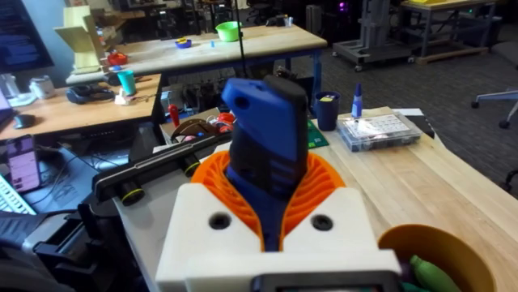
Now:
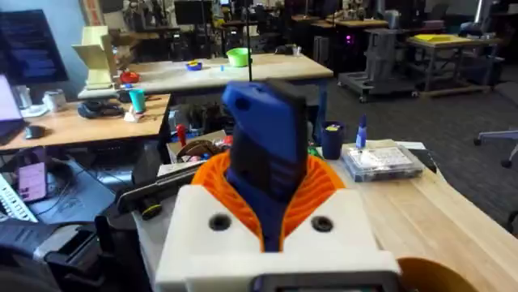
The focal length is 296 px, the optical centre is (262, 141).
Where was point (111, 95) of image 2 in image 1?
[100, 78]
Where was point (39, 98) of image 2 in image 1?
[26, 86]
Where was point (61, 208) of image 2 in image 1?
[55, 196]
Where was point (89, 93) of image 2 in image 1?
[77, 78]
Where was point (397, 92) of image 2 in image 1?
[393, 59]
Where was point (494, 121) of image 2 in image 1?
[491, 82]
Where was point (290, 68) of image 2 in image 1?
[282, 40]
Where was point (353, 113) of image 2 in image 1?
[348, 83]
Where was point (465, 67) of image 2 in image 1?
[462, 29]
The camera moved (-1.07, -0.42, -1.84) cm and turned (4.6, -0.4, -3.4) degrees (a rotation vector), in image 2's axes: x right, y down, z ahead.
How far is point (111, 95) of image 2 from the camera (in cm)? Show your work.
Match in image 1: (100, 78)
Lens distortion: small
Corrected for the turn = (100, 78) rotated by (-4.6, 0.4, 3.4) degrees = (108, 93)
Shift in x = 108 - 111 = -3 px, too small to triangulate
Estimated depth ≈ 200.1 cm
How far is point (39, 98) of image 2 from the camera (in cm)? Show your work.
Match in image 1: (26, 86)
Lens distortion: small
Corrected for the turn = (26, 86) rotated by (-4.6, 0.4, 3.4) degrees = (35, 97)
Shift in x = 35 - 39 = -4 px, too small to triangulate
Estimated depth ≈ 188.0 cm
